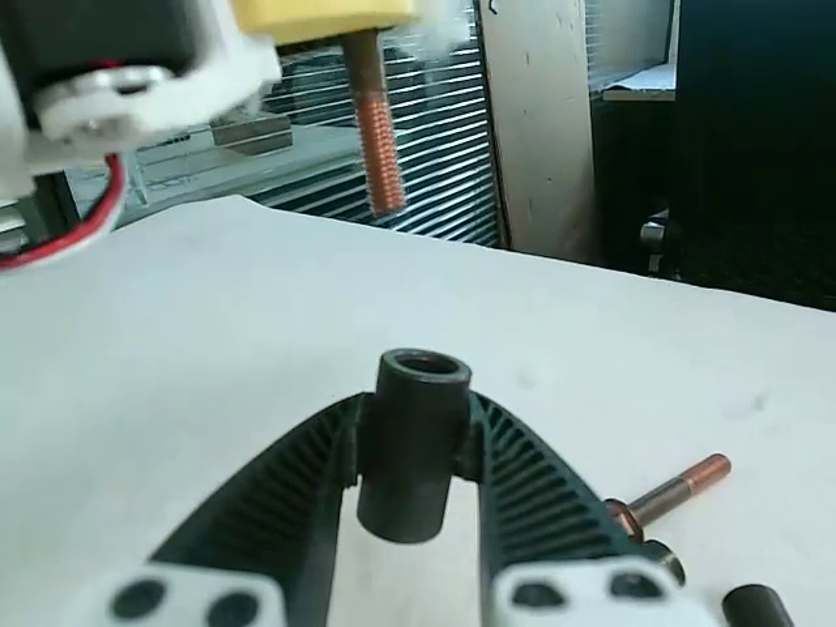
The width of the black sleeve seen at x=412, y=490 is 2.0 centimeters.
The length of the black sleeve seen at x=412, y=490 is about 4.0 centimeters.
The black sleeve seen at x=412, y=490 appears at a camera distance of 11.9 centimeters.
